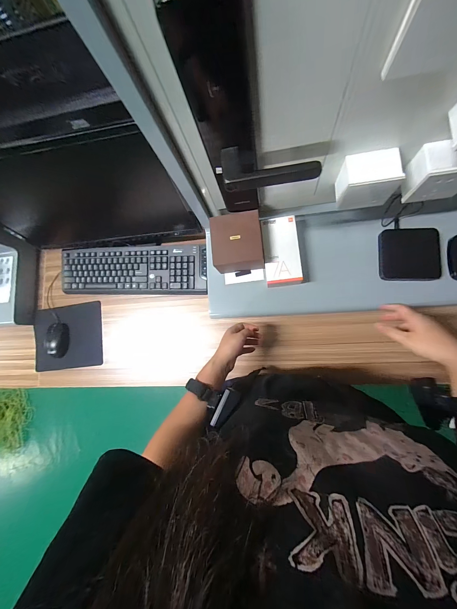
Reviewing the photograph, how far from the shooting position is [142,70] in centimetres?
27.9

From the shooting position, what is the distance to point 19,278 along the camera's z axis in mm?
777

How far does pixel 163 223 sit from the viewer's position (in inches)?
39.56

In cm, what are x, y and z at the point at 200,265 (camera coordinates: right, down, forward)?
(-8.0, -11.1, 68.7)

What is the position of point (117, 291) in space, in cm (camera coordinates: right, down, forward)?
(-34.1, -4.0, 74.5)

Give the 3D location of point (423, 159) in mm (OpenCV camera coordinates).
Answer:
(331, -246, 412)

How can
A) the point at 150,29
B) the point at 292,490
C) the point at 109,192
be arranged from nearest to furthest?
the point at 292,490 → the point at 150,29 → the point at 109,192

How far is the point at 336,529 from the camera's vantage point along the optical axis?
0.17m

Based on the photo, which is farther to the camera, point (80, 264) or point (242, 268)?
point (80, 264)

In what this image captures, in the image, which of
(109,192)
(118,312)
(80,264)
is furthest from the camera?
(118,312)

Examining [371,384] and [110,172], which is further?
[110,172]

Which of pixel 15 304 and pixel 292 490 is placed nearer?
pixel 292 490

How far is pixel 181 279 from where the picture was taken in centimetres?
69.5

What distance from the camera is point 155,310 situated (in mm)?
1047

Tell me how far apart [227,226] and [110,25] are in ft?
1.10

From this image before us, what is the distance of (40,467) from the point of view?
174.6 centimetres

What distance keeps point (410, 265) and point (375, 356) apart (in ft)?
0.76

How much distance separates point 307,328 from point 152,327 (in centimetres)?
67.7

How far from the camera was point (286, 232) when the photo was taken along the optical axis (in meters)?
0.56

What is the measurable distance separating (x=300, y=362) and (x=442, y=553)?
1.674 ft

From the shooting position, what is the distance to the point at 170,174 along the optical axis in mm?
426

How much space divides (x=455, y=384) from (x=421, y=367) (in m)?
0.23

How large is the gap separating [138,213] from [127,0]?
2.497 ft
